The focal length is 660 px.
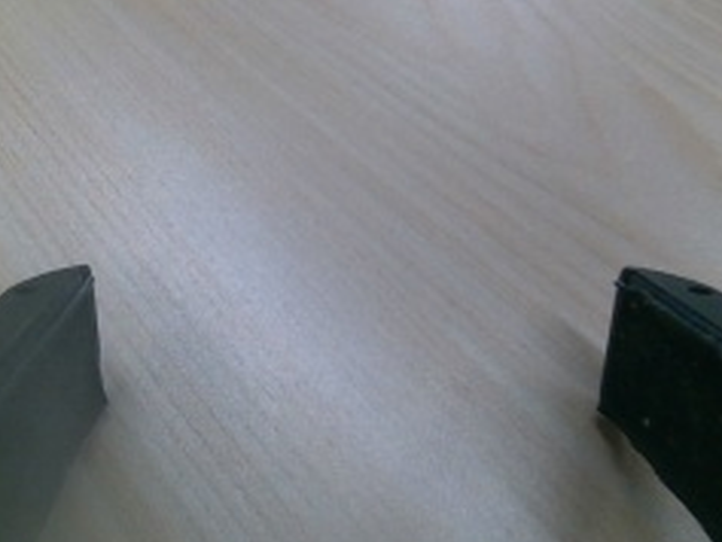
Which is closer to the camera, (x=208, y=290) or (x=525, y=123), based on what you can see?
(x=208, y=290)

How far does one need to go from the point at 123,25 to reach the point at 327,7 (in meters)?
0.045

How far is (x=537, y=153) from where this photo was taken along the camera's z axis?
5.14 inches

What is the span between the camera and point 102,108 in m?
0.129

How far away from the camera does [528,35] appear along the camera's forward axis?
0.146 metres

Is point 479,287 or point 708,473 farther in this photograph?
point 479,287

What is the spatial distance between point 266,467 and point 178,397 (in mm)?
18

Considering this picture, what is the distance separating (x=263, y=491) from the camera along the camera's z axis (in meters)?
0.097

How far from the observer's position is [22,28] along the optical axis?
0.454 ft

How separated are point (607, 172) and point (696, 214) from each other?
0.017 meters

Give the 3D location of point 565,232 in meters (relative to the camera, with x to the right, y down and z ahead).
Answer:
(0.036, -0.007, 0.123)

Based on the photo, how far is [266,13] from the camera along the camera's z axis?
14.5cm

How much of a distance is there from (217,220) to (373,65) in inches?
1.91

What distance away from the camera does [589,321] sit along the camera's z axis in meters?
0.115

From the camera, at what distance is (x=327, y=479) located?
0.099 meters

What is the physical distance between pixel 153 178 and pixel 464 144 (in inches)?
2.36

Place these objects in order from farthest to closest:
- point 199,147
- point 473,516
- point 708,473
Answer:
point 199,147, point 473,516, point 708,473

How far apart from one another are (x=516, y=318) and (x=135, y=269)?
2.59 inches

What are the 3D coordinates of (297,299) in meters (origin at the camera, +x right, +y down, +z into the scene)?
(-0.011, 0.005, 0.113)

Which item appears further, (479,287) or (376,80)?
(376,80)

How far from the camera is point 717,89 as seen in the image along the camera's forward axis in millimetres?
141

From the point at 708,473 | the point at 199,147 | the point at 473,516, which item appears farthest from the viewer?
the point at 199,147

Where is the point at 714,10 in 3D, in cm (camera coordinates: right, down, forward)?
(7.7, -5.7, 15.3)
